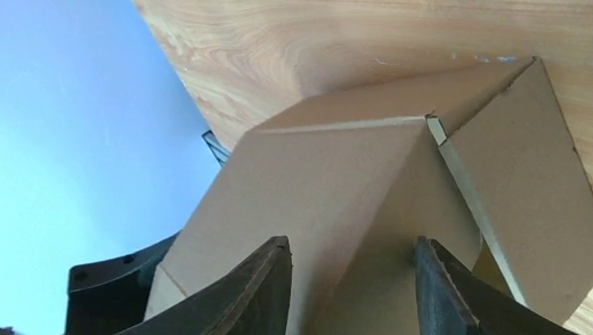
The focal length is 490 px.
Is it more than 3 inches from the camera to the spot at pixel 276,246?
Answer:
yes
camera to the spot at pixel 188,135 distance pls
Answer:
Close to 73.4 centimeters.
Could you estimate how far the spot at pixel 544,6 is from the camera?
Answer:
14.5 centimeters or so.
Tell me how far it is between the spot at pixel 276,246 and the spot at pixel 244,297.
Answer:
approx 3.8 centimeters
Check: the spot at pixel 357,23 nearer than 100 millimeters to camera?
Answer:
no
